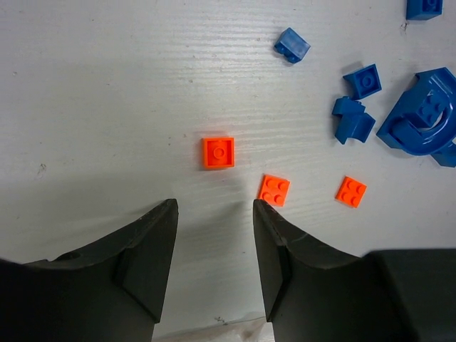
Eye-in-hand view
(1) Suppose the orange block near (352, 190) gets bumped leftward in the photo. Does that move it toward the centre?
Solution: Yes.
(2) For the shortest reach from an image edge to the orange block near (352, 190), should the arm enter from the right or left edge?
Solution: Right.
